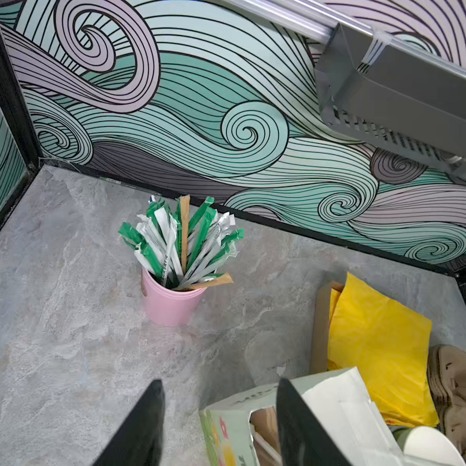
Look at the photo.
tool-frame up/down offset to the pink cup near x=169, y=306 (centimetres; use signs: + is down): 17
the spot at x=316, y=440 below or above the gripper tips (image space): below
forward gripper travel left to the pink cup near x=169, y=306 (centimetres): 24
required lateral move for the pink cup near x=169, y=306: left
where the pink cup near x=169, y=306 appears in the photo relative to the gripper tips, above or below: above
